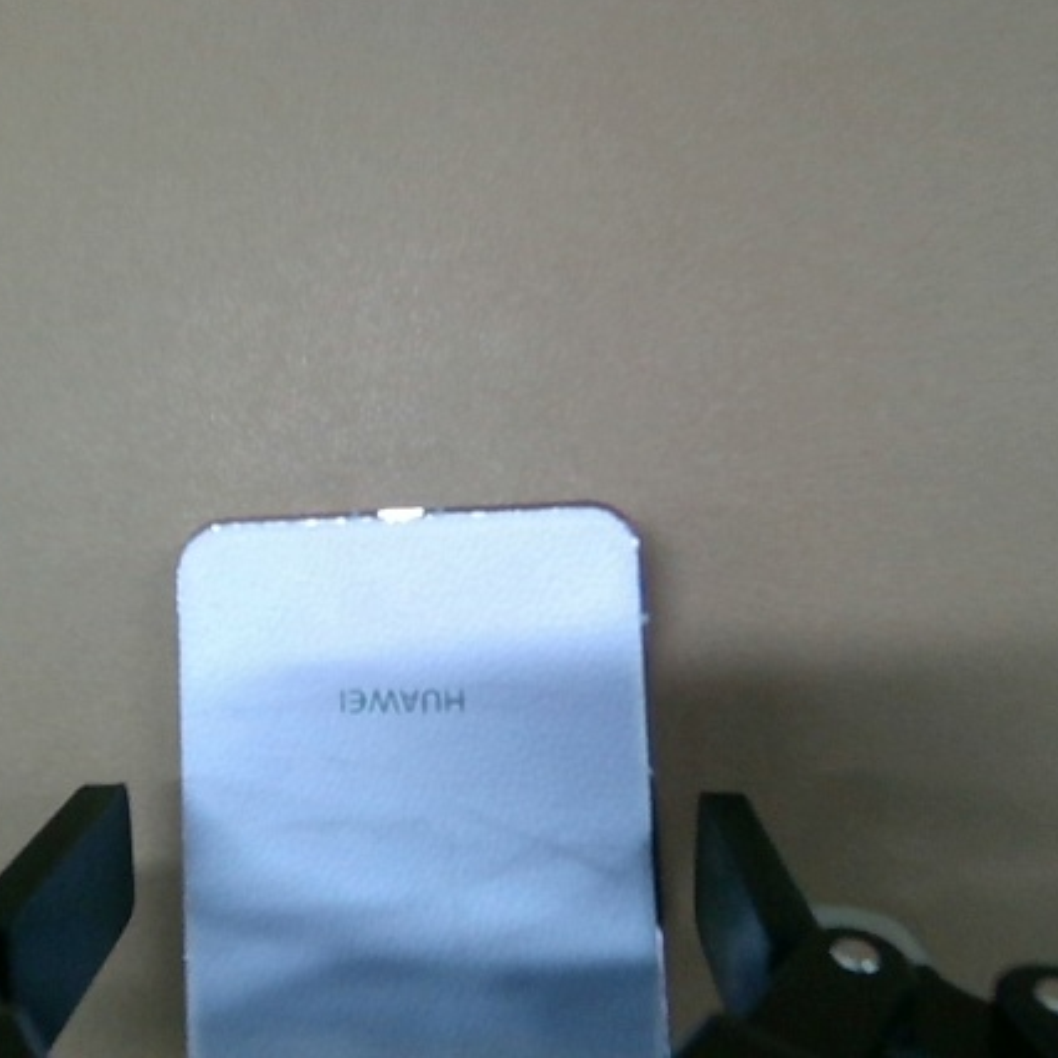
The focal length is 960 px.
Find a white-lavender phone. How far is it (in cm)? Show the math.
Location: (420, 833)
Opposite edges: (184, 792), (648, 780)
Span in pixels = √((648 - 184)² + (792 - 780)²) = 464 px
Physical span ≈ 7.1 cm
Distance from the camera = focal length × physical span / span in pixels = 960 × 7.1 / 464 = 14.7 cm
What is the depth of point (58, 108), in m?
0.178
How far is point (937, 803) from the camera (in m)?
0.152
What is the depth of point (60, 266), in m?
0.175
